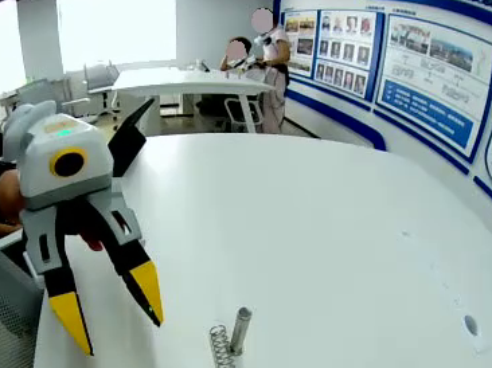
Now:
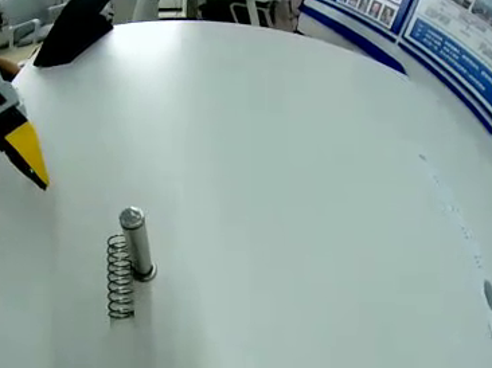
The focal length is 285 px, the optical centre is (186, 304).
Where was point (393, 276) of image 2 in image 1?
[391, 331]
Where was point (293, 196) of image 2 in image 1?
[318, 290]
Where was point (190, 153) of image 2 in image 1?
[246, 266]
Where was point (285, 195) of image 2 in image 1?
[313, 290]
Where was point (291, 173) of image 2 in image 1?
[314, 273]
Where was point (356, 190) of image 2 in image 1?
[358, 276]
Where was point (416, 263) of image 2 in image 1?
[406, 319]
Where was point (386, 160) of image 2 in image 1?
[377, 246]
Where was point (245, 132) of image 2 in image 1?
[278, 245]
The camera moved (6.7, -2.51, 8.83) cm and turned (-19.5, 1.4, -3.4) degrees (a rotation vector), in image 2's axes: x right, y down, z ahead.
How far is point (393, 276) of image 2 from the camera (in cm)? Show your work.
In image 1: (391, 331)
Lens distortion: too large to triangulate
Depth by eye ≈ 18.7 cm
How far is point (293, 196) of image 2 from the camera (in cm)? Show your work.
In image 1: (318, 290)
Lens distortion: too large to triangulate
Depth by eye ≈ 20.5 cm
